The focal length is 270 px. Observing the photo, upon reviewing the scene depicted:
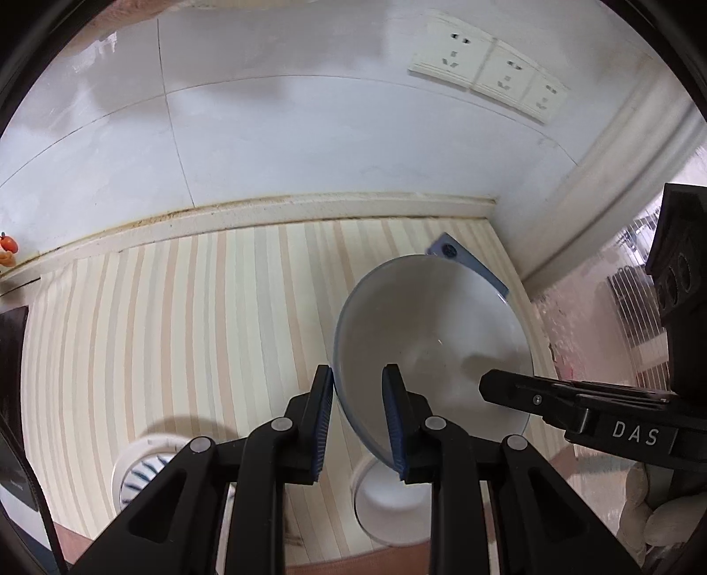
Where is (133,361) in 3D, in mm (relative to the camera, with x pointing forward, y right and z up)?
(268, -301, -82)

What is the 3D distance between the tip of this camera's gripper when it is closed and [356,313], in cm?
2.9

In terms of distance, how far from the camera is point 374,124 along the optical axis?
29.7 centimetres

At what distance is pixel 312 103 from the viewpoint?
0.818ft

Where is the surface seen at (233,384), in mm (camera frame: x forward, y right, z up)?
(294, -149, -102)

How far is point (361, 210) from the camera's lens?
439mm

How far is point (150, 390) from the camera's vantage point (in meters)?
0.260

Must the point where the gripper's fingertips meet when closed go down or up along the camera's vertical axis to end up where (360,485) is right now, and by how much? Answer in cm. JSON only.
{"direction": "down", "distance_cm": 18.9}

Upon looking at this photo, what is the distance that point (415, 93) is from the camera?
25.7 centimetres

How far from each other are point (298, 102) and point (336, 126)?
61mm

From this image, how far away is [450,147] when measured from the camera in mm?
353

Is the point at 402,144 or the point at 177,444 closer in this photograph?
the point at 177,444

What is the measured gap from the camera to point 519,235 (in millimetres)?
494

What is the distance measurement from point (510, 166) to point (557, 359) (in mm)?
429

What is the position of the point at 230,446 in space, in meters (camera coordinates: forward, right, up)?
(0.070, -0.040, -0.046)

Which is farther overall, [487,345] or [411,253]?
[411,253]

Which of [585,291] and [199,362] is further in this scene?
[585,291]

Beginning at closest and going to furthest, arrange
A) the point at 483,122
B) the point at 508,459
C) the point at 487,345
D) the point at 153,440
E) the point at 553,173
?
the point at 508,459 < the point at 487,345 < the point at 153,440 < the point at 483,122 < the point at 553,173

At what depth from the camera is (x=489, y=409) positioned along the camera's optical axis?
14.5 cm

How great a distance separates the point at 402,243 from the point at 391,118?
0.692 ft

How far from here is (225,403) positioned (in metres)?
0.282

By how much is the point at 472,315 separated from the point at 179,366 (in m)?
0.333

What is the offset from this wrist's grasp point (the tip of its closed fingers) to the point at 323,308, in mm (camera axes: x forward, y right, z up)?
(235, -44, 24)

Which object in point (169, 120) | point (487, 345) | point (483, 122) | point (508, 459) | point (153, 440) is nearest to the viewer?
point (508, 459)

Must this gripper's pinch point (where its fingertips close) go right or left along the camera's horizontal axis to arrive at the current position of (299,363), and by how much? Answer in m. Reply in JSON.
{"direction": "left", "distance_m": 0.069}

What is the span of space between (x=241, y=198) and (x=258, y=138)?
0.111 m

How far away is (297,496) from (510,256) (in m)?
0.594
